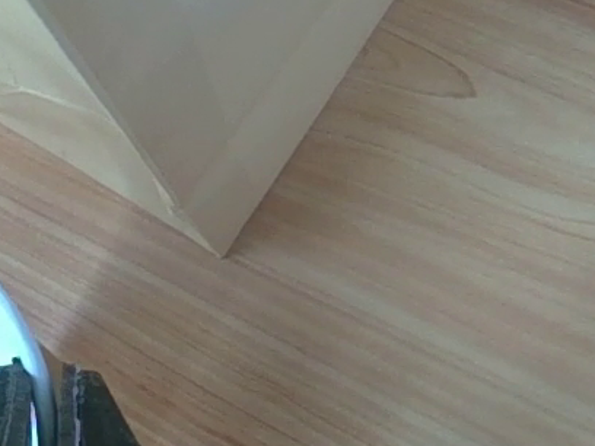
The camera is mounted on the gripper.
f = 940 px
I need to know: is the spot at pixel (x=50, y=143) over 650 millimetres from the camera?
no
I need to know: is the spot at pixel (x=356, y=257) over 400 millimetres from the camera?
no
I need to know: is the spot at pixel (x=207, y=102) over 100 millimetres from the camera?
yes
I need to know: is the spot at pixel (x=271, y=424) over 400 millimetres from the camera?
no
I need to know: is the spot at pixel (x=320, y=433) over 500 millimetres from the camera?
no
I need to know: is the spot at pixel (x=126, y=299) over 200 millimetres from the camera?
yes
